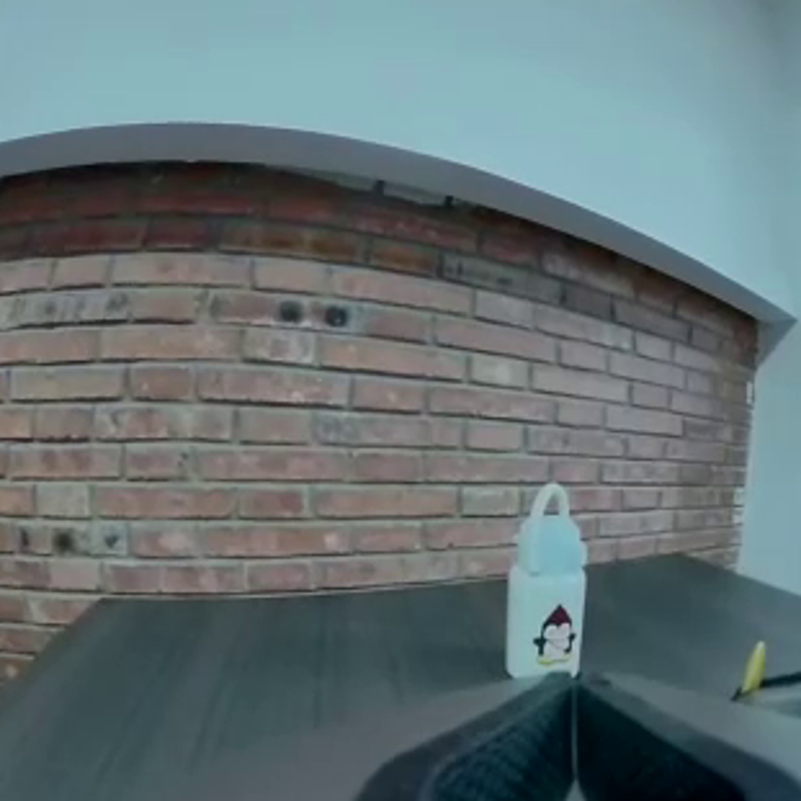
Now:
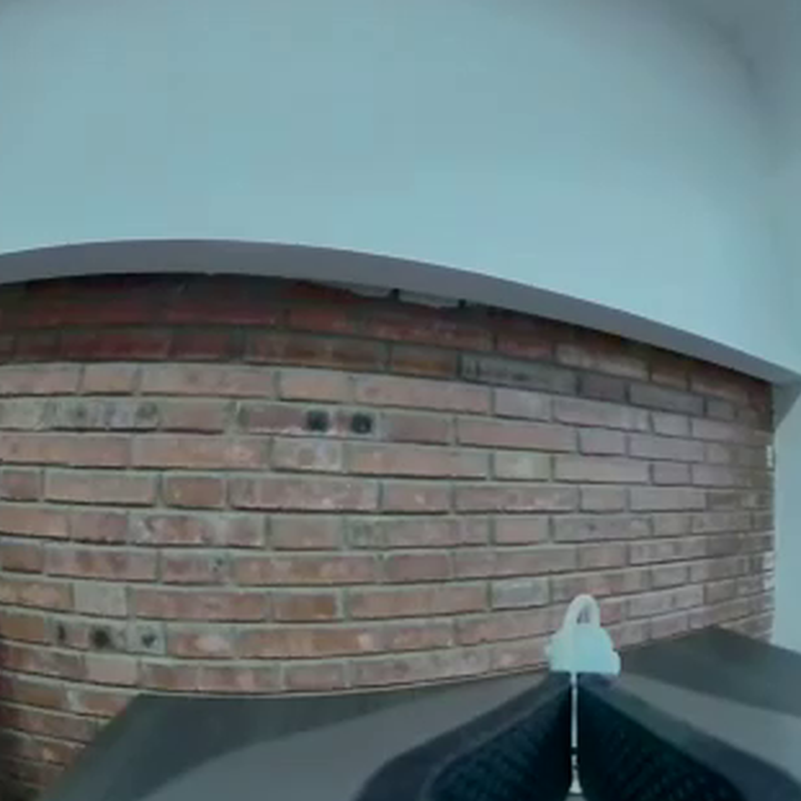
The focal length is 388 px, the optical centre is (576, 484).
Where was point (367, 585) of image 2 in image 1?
[334, 483]
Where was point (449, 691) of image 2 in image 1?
[414, 594]
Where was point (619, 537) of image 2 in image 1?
[593, 453]
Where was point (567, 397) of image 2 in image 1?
[550, 307]
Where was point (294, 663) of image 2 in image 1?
[258, 562]
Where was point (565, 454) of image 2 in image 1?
[544, 364]
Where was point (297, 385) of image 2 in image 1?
[272, 274]
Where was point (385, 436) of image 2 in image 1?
[360, 330]
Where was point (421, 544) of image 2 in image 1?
[391, 443]
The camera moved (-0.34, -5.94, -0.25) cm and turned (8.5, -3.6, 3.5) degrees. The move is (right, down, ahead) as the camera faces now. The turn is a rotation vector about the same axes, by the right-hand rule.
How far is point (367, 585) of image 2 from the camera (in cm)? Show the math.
Same point in image 1: (334, 483)
Lens distortion: too large to triangulate
Depth: about 56.9 cm
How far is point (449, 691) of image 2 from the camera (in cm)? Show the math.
Same point in image 1: (414, 594)
Lens distortion: too large to triangulate
Depth: about 58.2 cm
